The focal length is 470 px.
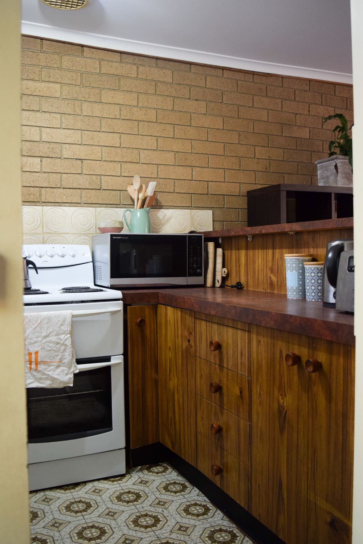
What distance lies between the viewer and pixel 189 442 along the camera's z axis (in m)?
2.19

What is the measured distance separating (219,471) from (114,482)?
0.66m

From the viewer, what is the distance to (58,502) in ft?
6.89

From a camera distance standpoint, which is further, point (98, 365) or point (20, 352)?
point (98, 365)

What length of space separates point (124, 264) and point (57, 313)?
0.63m

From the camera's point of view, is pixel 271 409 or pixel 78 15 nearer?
pixel 271 409

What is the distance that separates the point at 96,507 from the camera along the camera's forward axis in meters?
2.05

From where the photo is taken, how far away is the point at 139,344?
2.42m

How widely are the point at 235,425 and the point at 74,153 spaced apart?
2031 mm

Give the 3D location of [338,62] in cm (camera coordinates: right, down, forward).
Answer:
(121, -162, 366)

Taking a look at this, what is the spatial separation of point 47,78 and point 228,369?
7.19 feet

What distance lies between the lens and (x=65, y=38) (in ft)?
9.79

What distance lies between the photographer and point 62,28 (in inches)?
116

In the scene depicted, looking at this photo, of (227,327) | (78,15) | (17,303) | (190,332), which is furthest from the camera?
(78,15)

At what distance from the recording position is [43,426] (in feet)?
7.27

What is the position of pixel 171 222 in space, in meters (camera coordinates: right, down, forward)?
(-0.07, -0.35, 3.33)

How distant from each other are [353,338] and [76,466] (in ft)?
5.35

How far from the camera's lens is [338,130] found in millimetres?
3904

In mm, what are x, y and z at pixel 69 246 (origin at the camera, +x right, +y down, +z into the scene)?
(-692, -160, 2920)

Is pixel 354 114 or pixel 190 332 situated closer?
pixel 354 114

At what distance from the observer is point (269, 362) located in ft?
5.11

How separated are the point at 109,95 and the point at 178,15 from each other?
0.66m

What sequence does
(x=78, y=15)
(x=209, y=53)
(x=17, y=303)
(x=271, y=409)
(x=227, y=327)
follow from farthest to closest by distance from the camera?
(x=209, y=53), (x=78, y=15), (x=227, y=327), (x=271, y=409), (x=17, y=303)
